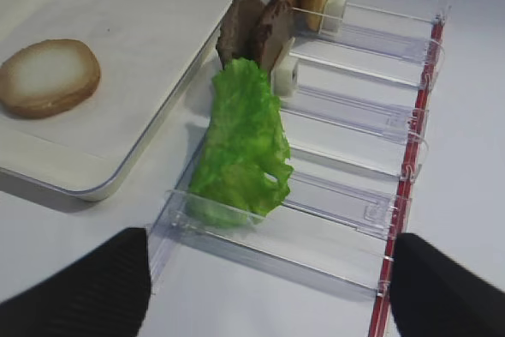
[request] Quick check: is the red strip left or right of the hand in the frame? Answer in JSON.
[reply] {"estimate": "right"}
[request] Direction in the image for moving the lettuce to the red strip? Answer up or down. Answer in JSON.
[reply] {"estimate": "down"}
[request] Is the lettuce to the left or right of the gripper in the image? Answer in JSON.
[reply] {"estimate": "left"}
